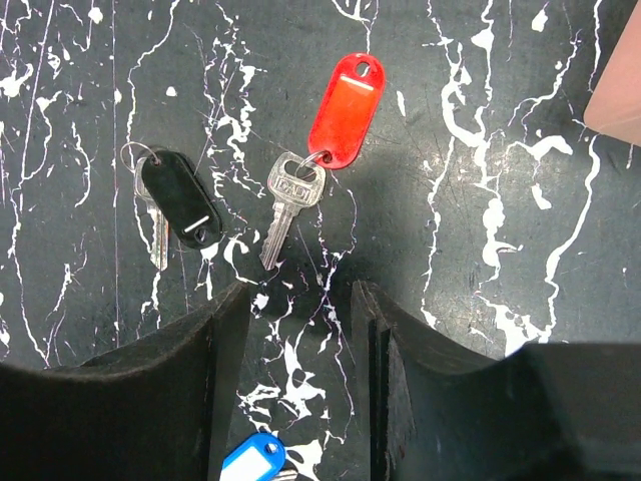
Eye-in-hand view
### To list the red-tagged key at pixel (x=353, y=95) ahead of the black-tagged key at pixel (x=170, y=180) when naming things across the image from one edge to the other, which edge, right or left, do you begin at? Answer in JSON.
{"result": "right"}

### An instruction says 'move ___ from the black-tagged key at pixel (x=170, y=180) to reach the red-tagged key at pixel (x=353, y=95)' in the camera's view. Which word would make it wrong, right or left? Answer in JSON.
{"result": "left"}

